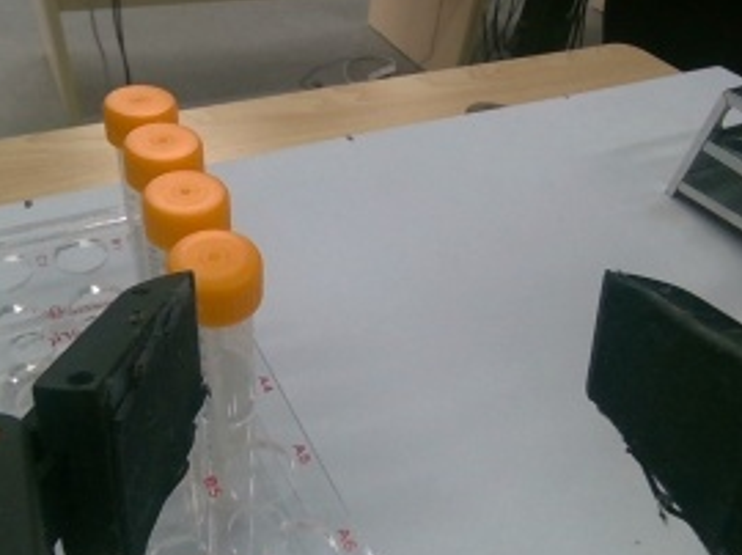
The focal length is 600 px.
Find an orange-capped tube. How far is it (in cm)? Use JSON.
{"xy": [188, 196], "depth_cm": 14.3}
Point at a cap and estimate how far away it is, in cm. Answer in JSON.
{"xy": [215, 254], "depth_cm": 13.1}
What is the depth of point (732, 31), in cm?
110.4
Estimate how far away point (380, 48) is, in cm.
214.5
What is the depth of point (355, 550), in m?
0.140
